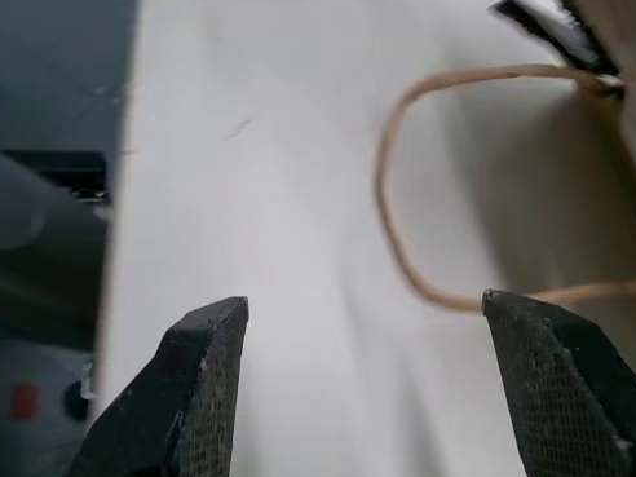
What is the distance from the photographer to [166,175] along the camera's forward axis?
189 mm

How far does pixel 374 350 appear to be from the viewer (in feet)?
0.553

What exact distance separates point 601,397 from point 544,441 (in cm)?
1.6

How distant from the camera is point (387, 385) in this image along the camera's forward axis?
6.45 inches

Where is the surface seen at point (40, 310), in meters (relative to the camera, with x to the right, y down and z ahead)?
(-0.185, 0.048, 0.333)

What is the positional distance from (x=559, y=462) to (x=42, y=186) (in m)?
0.348

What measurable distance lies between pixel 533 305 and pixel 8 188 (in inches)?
12.40

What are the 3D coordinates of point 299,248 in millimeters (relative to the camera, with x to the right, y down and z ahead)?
(-7, 4, 183)

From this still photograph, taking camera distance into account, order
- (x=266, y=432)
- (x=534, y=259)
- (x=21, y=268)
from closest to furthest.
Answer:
(x=266, y=432) < (x=534, y=259) < (x=21, y=268)

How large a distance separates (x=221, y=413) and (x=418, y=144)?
6.64 inches

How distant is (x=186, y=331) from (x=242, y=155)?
13.1 centimetres

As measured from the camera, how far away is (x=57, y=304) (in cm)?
34.0

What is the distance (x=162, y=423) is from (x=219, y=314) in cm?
2.7

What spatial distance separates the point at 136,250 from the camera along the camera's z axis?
0.172 meters

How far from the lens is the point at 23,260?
0.308 m

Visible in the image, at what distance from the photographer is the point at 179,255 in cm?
17.4

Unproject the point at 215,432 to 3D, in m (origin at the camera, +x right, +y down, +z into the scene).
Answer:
(-0.015, 0.028, 0.073)

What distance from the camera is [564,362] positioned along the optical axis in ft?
0.229

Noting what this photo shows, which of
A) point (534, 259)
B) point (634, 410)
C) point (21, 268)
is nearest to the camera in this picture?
point (634, 410)

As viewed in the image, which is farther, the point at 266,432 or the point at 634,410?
the point at 266,432

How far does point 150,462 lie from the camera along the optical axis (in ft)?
0.184
